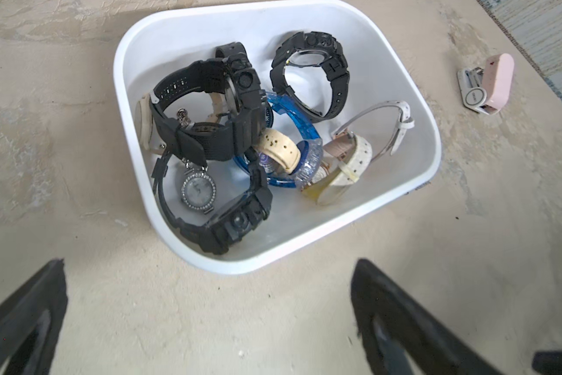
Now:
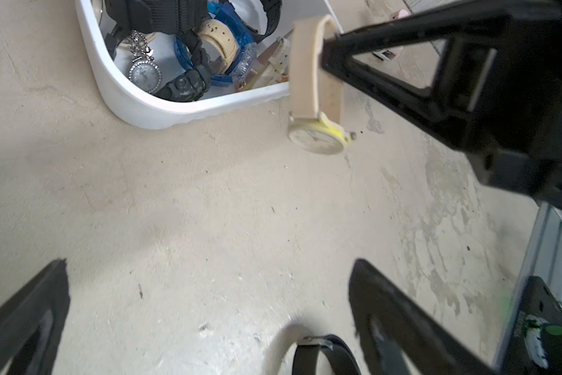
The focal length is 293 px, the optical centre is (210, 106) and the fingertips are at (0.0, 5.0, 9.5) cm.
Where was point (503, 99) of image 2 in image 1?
out of view
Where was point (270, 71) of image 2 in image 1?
[341, 180]
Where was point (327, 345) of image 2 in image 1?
out of view
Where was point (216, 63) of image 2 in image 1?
[277, 169]
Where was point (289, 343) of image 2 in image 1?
out of view
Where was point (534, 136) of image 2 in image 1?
out of view
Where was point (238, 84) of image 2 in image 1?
[303, 186]
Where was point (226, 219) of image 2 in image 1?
[294, 358]
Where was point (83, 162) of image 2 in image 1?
[136, 298]
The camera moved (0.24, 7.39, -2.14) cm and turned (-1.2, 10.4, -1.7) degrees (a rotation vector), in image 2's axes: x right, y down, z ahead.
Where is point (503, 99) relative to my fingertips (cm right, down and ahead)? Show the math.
Same point in image 1: out of view, so can't triangulate
Depth by eye ≈ 12.4 cm
Right of the camera = (x − centre x) × depth ÷ focal length = (503 − 210) × 12.4 ÷ 293 = 12.4 cm
Down from the camera = (y − centre y) × depth ÷ focal length = (99 − 106) × 12.4 ÷ 293 = -0.3 cm
From the fingertips = (right, down, depth) − fingertips = (12.4, -0.3, 12.4) − (0.0, 5.0, 9.5) = (12.4, -5.3, 2.9) cm
If I closed now, would that point be between the fingertips? no
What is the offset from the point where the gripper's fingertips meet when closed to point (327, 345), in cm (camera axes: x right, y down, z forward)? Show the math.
Same point in image 1: out of view, so can't triangulate
Depth by eye ≈ 20.4 cm
Right of the camera ≈ 8.2 cm
Down from the camera ≈ 15.7 cm
From the fingertips = (right, down, depth) − fingertips = (8.2, 15.7, 20.4) − (0.0, 5.0, 9.5) = (8.2, 10.7, 10.9) cm
If I closed now, would that point be between the fingertips? no
